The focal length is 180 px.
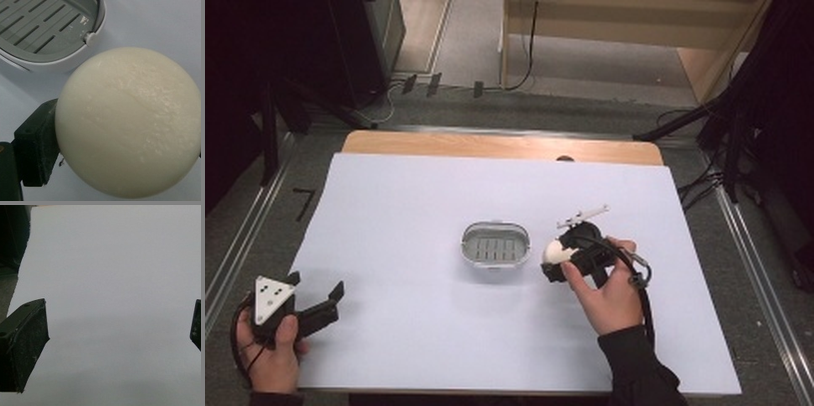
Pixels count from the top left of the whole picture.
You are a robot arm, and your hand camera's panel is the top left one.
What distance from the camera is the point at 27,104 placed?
0.173 metres

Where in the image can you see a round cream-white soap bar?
(129, 120)

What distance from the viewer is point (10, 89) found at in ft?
0.585

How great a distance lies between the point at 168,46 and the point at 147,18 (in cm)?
3.6

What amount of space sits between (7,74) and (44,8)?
7.3 cm

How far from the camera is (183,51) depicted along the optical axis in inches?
6.45

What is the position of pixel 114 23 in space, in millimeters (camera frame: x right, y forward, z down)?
(14, 179, -77)

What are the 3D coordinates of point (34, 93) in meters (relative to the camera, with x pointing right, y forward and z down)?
(-0.061, 0.174, -0.007)

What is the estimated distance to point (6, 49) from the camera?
132mm

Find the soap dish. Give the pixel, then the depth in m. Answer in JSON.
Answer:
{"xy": [29, 28], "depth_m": 0.146}

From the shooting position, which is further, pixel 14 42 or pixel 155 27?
pixel 155 27

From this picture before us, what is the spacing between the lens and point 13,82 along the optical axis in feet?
0.588

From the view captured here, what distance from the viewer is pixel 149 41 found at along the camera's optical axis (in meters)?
0.170

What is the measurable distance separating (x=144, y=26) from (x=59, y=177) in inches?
6.22

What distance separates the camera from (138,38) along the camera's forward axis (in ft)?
0.566

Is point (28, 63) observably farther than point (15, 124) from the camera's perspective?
No

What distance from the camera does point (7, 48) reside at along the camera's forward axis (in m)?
0.133
